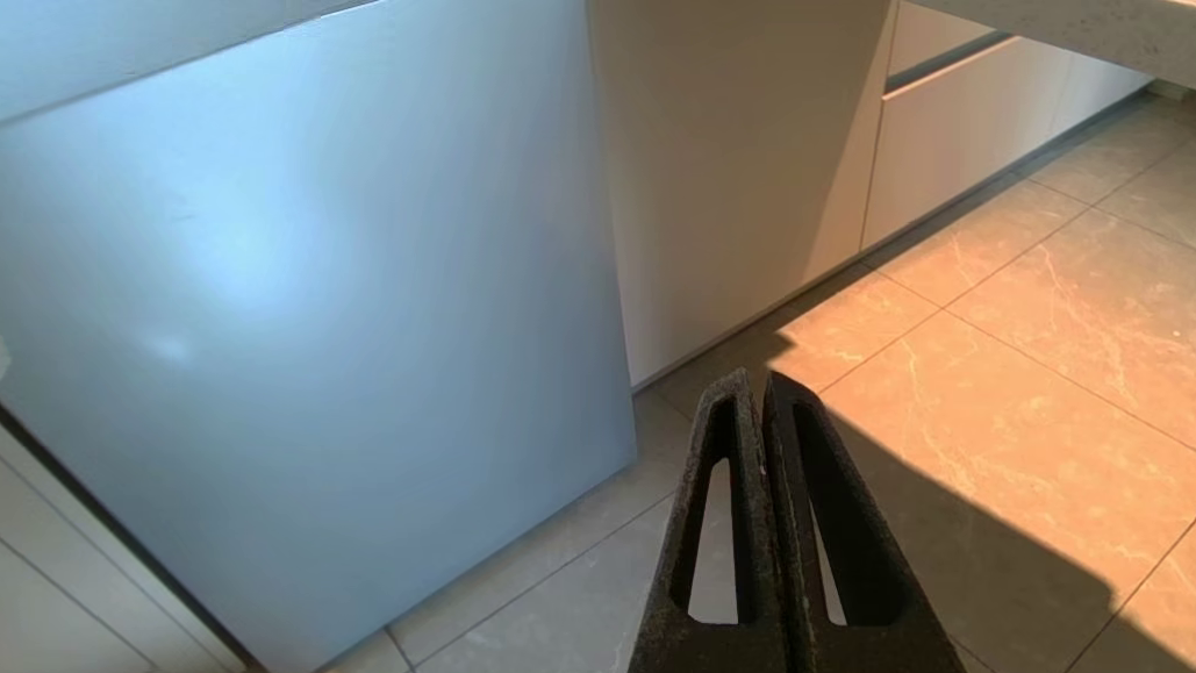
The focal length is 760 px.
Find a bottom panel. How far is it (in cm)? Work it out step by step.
Location: (296, 348)
Endpoints: (38, 438), (611, 250)
Apparent span = sqrt((611 - 38)^2 + (438 - 250)^2) = 603 px
Actual span ≈ 59.6 cm
Depth = focal length * actual span / apparent span = 760 * 59.6 / 603 = 75.1 cm
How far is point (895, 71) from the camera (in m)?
1.274
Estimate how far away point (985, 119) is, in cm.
154.4
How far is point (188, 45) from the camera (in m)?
0.570
